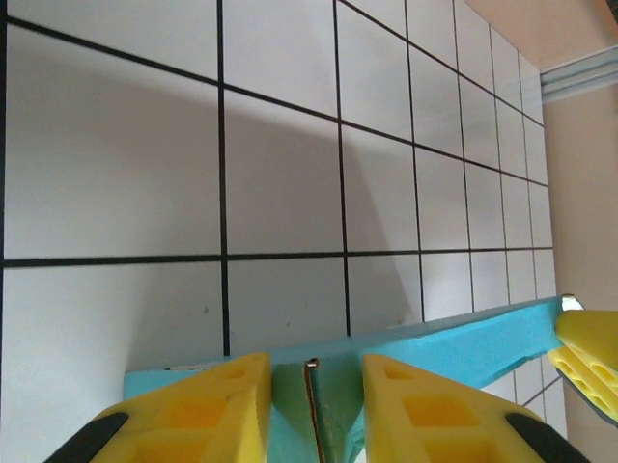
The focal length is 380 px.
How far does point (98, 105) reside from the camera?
0.578 feet

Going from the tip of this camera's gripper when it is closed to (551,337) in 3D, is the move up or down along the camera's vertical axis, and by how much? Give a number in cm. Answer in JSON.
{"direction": "down", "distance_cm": 1.9}

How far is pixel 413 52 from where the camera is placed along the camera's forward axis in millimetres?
366

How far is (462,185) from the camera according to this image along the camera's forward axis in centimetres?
41.3

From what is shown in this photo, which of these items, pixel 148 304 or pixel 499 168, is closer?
pixel 148 304

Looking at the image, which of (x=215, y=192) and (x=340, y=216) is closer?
(x=215, y=192)

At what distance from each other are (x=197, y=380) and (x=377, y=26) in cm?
33.8

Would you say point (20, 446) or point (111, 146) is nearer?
point (20, 446)

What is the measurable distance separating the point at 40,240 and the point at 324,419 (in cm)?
14.3

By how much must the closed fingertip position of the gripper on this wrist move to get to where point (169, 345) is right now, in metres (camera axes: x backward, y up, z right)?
(-0.096, -0.022, -0.070)

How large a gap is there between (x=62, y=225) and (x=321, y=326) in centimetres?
16.4

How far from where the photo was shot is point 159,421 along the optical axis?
6.3 centimetres

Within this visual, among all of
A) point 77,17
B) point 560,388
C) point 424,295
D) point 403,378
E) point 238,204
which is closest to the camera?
point 403,378

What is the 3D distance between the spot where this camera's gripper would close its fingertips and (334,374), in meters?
0.01

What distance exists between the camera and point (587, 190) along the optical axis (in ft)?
2.01

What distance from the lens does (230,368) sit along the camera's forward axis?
0.08 metres

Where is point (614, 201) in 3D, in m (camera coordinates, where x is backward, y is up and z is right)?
(-0.587, 0.051, 0.478)

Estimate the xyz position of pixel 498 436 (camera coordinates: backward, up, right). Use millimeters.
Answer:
(-58, -31, 29)

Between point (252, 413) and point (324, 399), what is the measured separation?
0.02m

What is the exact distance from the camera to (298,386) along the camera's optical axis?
0.08 metres

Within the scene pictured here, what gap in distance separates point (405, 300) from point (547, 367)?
38.2 centimetres

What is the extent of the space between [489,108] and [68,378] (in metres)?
0.51

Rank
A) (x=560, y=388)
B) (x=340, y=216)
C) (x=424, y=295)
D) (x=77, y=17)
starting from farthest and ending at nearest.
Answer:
1. (x=560, y=388)
2. (x=424, y=295)
3. (x=340, y=216)
4. (x=77, y=17)

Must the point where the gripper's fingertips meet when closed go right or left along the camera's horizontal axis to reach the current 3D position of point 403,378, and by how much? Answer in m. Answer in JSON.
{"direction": "right", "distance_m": 0.018}

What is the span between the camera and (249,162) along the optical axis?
23.0 centimetres

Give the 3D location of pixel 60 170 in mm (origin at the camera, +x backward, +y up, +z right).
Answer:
(-164, 27, -107)

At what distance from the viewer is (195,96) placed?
209 mm
